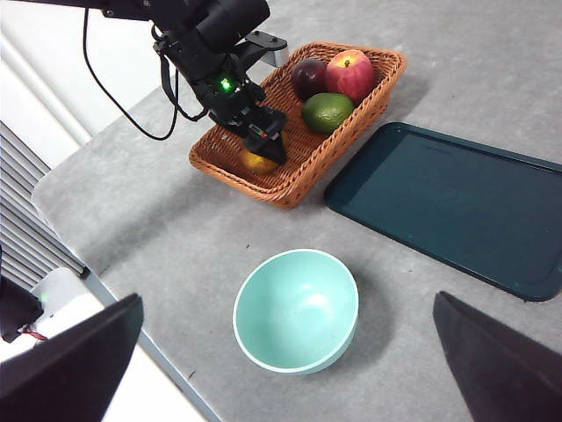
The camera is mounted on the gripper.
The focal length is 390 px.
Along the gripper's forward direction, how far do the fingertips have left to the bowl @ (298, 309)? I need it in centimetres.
24.5 cm
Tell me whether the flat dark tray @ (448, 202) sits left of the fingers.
nope
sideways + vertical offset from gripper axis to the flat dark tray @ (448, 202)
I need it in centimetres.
right by 17.7 cm; down by 8.0 cm
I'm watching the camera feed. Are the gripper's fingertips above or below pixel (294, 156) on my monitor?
below
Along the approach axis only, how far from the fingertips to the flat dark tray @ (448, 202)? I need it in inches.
12.2 in
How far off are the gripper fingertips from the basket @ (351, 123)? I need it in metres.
0.396 m
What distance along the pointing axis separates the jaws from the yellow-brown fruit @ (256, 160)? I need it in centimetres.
41.7 cm
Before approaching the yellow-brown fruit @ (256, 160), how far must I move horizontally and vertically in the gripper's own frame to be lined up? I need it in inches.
left by 1.7 in; down by 2.3 in
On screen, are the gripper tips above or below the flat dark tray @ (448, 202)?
below
